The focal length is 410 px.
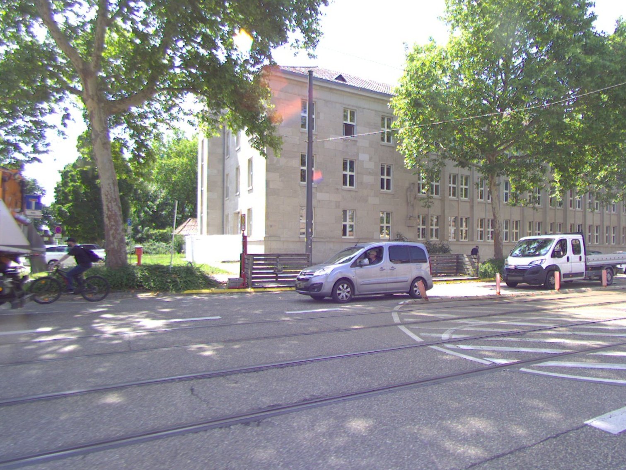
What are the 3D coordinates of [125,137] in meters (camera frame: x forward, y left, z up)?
(21.05, 9.15, 4.60)

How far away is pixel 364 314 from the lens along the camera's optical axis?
884 cm

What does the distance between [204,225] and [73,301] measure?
86.8 feet

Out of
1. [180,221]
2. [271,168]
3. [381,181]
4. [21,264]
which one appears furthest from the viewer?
[180,221]

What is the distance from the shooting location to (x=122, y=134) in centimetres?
2105

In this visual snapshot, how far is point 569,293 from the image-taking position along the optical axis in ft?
41.7

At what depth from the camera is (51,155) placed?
1559cm

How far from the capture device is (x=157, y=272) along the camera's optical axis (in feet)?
49.5

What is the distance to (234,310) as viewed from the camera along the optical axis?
9.61 metres

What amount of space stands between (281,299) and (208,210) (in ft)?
89.7

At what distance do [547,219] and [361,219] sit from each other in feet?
73.4

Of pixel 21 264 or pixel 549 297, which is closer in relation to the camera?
pixel 21 264

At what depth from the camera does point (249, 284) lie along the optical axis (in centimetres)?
1581

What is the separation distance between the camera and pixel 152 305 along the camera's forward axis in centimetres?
1042

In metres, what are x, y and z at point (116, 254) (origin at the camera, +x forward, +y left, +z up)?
(14.73, 6.75, -0.64)

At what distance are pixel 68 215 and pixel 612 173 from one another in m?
56.3

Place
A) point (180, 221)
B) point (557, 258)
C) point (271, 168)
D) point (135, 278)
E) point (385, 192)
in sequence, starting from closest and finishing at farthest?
point (135, 278), point (557, 258), point (271, 168), point (385, 192), point (180, 221)

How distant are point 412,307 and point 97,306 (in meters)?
7.59

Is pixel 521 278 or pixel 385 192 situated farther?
pixel 385 192

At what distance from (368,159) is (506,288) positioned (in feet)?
56.3

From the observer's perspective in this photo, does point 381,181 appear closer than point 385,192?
No

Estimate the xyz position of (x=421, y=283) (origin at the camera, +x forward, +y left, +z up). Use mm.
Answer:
(12754, -3463, -1487)

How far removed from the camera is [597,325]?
7.51 meters
